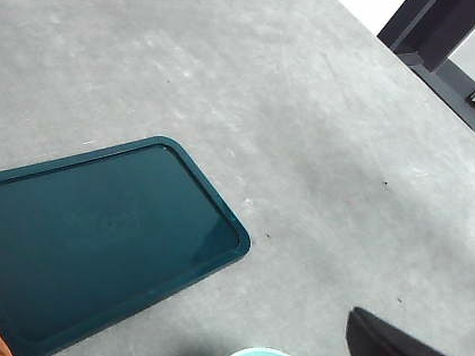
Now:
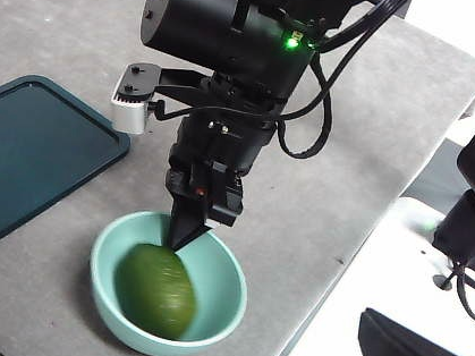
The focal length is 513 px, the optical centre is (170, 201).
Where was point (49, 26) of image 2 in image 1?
[187, 83]
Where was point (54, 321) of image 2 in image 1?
out of view
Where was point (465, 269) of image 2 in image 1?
out of view
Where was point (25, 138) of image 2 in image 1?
[148, 210]
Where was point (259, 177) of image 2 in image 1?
hidden
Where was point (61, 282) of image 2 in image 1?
out of view
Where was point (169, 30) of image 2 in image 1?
moved
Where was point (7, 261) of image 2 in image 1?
out of view
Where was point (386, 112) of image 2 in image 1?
out of view
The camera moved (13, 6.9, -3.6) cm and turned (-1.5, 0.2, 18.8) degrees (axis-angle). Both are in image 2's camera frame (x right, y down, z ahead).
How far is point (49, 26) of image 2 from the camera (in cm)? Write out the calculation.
Match in image 1: (187, 83)
Lens distortion: small
Without the rotation = (187, 83) rotated by (1.5, -0.2, -18.8) degrees = (144, 70)
Shift in x = 144 - 49 = 95 px
Pixels from centre = 144 - 170 = -26 px
Depth = (focal length * move right - pixels from centre * move ahead) / shift = (513 * 13 - (-26) * (-3.6)) / 95 = (6669 - 93.6) / 95 = 6575.4 / 95 = 69.2 cm
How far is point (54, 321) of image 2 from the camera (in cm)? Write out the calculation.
Match in image 1: out of view, so can't triangulate
Estimated depth ~ 40.5 cm
